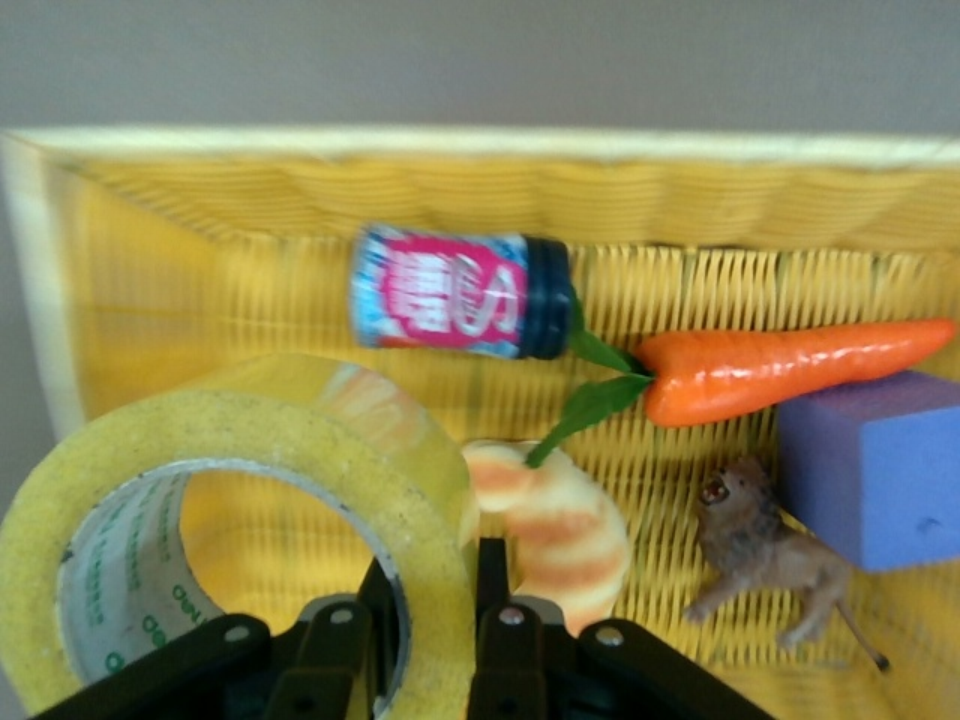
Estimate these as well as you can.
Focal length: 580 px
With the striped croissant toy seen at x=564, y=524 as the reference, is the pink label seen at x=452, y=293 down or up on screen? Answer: up
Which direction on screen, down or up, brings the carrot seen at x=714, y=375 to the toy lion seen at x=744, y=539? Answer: down
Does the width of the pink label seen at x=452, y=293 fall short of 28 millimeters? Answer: no
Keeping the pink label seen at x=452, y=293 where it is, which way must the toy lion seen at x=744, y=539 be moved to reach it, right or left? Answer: left
